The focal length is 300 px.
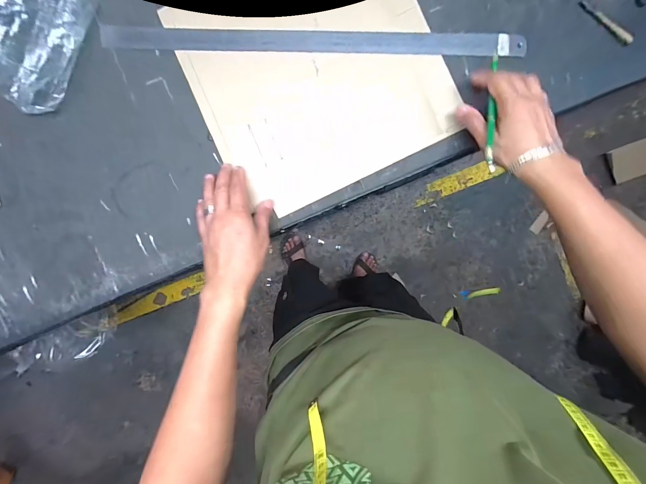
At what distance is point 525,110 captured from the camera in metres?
0.354

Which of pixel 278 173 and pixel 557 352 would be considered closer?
pixel 278 173

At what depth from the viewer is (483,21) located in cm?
44.7

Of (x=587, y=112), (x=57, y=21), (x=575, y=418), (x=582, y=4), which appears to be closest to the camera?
(x=575, y=418)

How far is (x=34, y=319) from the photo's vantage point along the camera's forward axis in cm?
43.1

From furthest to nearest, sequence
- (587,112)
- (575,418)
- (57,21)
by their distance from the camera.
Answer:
(587,112) → (57,21) → (575,418)

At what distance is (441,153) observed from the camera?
446 mm

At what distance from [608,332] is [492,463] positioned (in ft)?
0.696

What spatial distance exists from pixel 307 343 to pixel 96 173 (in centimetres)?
40.6

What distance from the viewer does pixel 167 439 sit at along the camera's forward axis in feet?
0.972

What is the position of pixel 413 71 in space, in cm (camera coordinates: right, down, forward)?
(13.6, -25.6, 44.4)

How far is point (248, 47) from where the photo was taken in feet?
1.446

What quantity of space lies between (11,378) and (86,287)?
1374 mm

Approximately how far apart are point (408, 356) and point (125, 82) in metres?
0.533

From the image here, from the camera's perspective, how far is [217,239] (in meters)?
0.360

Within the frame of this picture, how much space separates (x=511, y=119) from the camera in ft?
1.173

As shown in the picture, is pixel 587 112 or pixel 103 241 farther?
pixel 587 112

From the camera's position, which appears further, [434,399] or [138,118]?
[138,118]

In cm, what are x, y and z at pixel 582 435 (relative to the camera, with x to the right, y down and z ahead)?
(21.0, 15.7, 24.0)

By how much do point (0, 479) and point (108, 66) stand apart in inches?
75.49

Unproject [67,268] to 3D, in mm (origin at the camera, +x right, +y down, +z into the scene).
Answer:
(-373, 39, 433)

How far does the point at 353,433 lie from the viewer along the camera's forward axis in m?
0.257

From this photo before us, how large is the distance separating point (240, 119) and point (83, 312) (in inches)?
14.47
